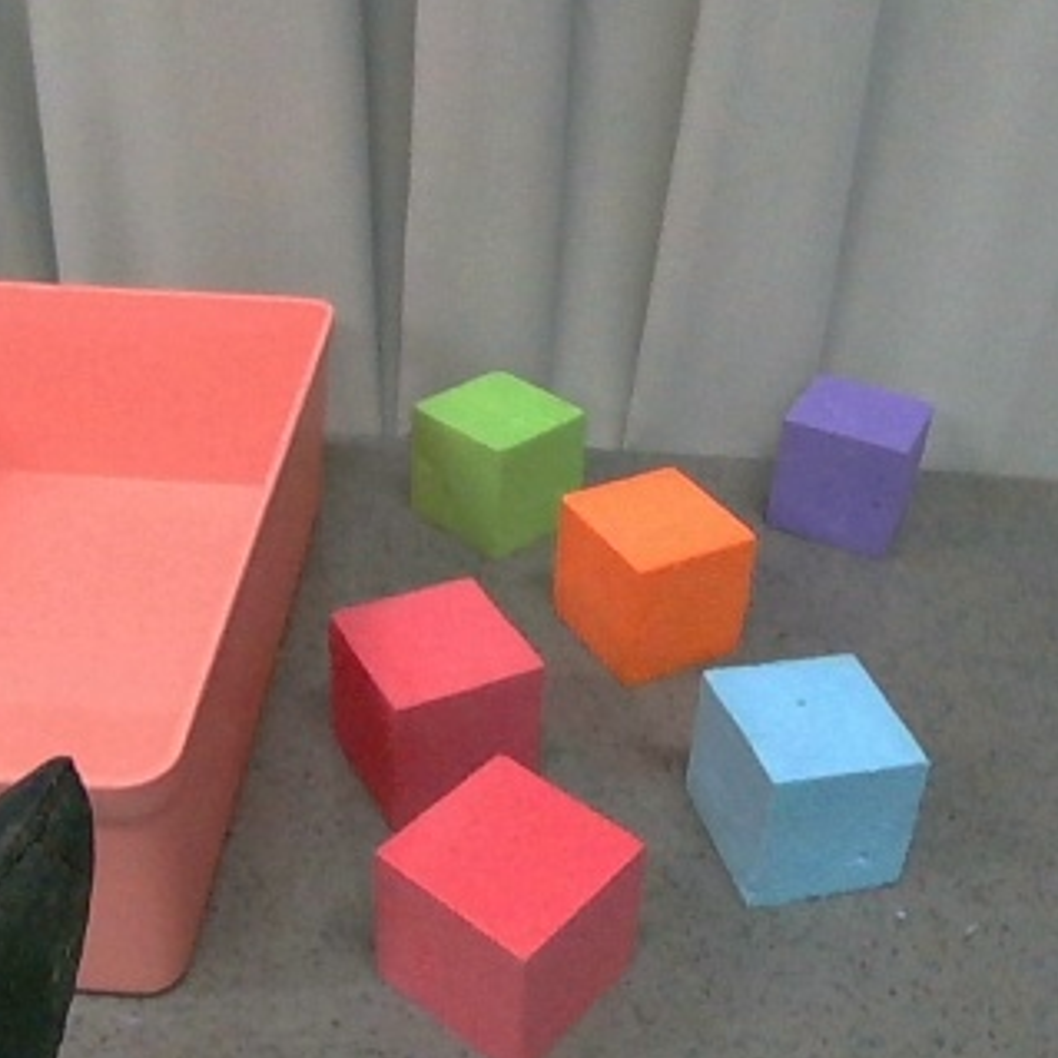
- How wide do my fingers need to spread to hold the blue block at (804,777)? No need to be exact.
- 87 millimetres
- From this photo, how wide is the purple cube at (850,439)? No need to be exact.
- 65 millimetres
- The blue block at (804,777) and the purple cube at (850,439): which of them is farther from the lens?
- the purple cube
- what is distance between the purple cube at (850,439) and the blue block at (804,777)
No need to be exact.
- 245 millimetres
